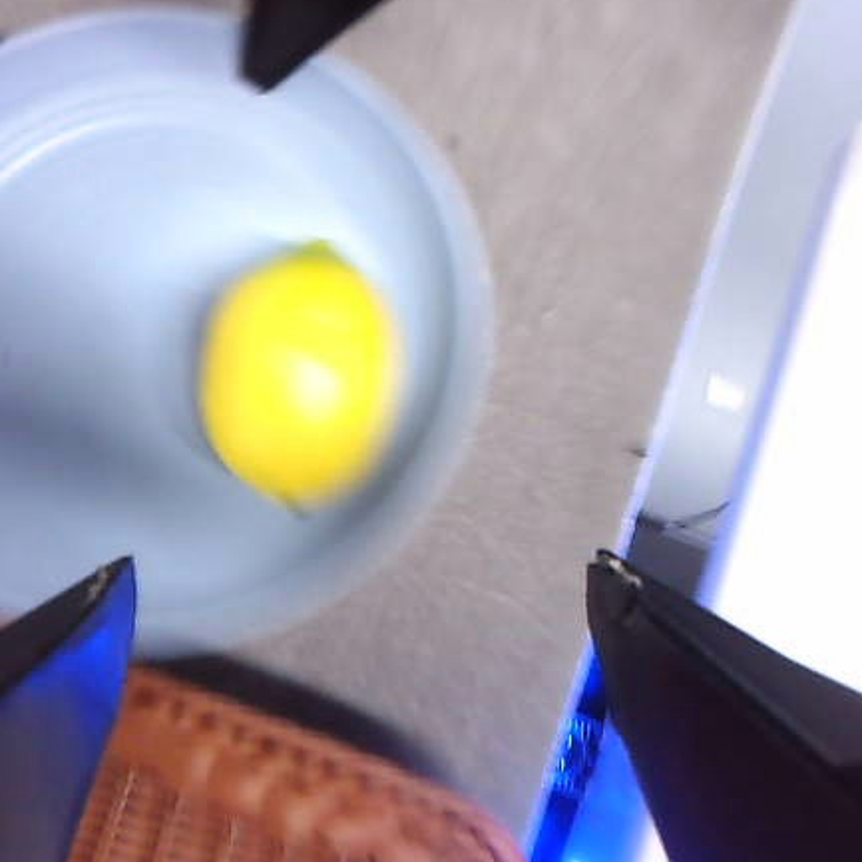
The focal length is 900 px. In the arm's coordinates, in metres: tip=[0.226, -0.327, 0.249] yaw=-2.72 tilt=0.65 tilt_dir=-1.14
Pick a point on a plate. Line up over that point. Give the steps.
Plate: at (64, 130)
Where the gripper would land: (372, 643)
Offset right in the picture ≈ -0.102 m
Offset up in the picture ≈ 0.163 m
Picture right, in the arm's axes = (cos(yaw), sin(yaw)) = (cos(-2.72), sin(-2.72)) = (-0.912, -0.409)
Picture up, in the arm's axes = (-sin(yaw), cos(yaw)) = (0.409, -0.912)
Move = offset right · picture right + offset up · picture up = -0.102 · (-0.912, -0.409) + 0.163 · (0.409, -0.912) = (0.160, -0.107) m
New position = tip + move = (0.226, -0.327) + (0.160, -0.107) = (0.386, -0.434) m
Distance to move = √(0.160² + (-0.107)²) = 0.192 m
Lined up already (within 0.02 m)? 0.192 ≥ 0.02, so no
